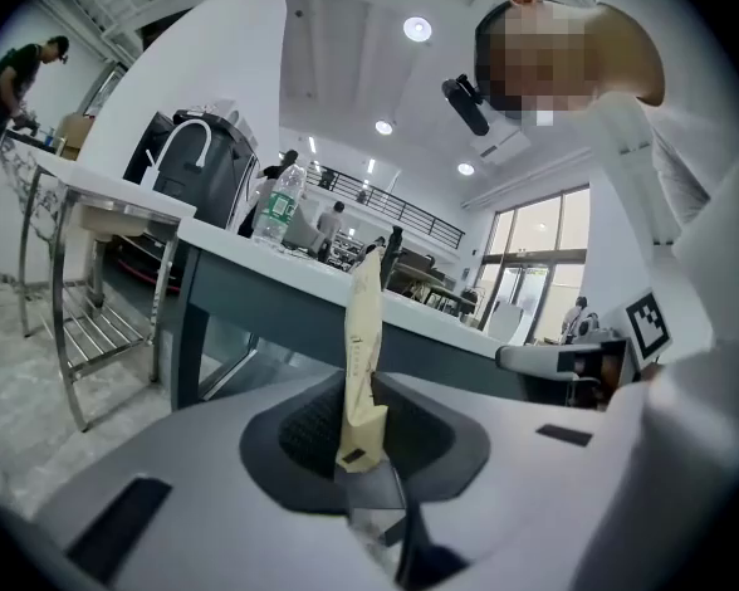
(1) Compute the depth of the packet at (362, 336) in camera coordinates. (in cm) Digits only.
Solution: 11
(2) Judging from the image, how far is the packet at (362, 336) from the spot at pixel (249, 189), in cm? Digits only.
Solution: 157
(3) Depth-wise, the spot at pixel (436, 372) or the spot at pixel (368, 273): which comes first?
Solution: spot at pixel (368, 273)
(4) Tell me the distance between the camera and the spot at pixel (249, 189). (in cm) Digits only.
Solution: 113
